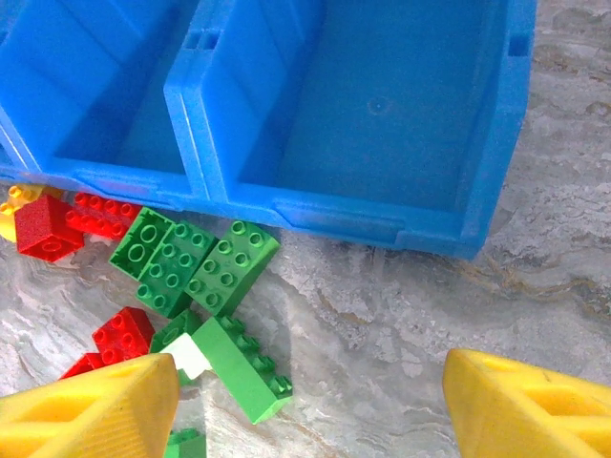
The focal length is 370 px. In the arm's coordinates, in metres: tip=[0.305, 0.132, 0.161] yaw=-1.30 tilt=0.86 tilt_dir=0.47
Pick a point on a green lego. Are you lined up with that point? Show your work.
Green lego: at (183, 248)
Going straight down, the gripper lands at: (367, 377)
Offset right in the picture ≈ -0.118 m
Offset up in the picture ≈ 0.087 m
Picture right, in the arm's axes = (cos(yaw), sin(yaw)) = (cos(-1.30), sin(-1.30)) = (0.267, -0.964)
Picture up, in the arm's axes = (-sin(yaw), cos(yaw)) = (0.964, 0.267)
Move = offset right × picture right + offset up × picture up = -0.118 × (0.267, -0.964) + 0.087 × (0.964, 0.267) = (0.052, 0.137) m
Target = tip + move = (0.305, 0.132) + (0.052, 0.137) = (0.357, 0.269) m
Length of the move = √(0.052² + 0.137²) = 0.147 m
Lined up (within 0.02 m)? 0.147 ≥ 0.02, so no
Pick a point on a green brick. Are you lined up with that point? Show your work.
Green brick: at (220, 285)
Going straight down, the gripper lands at: (367, 377)
Offset right in the picture ≈ -0.089 m
Offset up in the picture ≈ 0.058 m
Picture right, in the arm's axes = (cos(yaw), sin(yaw)) = (cos(-1.30), sin(-1.30)) = (0.267, -0.964)
Picture up, in the arm's axes = (-sin(yaw), cos(yaw)) = (0.964, 0.267)
Move = offset right × picture right + offset up × picture up = -0.089 × (0.267, -0.964) + 0.058 × (0.964, 0.267) = (0.032, 0.101) m
Target = tip + move = (0.305, 0.132) + (0.032, 0.101) = (0.337, 0.233) m
Length of the move = √(0.032² + 0.101²) = 0.106 m
Lined up (within 0.02 m)? 0.106 ≥ 0.02, so no
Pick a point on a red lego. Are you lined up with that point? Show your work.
Red lego: at (45, 238)
Going straight down, the gripper lands at: (367, 377)
Offset right in the picture ≈ -0.228 m
Offset up in the picture ≈ 0.102 m
Picture right, in the arm's axes = (cos(yaw), sin(yaw)) = (cos(-1.30), sin(-1.30)) = (0.267, -0.964)
Picture up, in the arm's axes = (-sin(yaw), cos(yaw)) = (0.964, 0.267)
Move = offset right × picture right + offset up × picture up = -0.228 × (0.267, -0.964) + 0.102 × (0.964, 0.267) = (0.037, 0.247) m
Target = tip + move = (0.305, 0.132) + (0.037, 0.247) = (0.342, 0.379) m
Length of the move = √(0.037² + 0.247²) = 0.250 m
Lined up (within 0.02 m)? 0.250 ≥ 0.02, so no
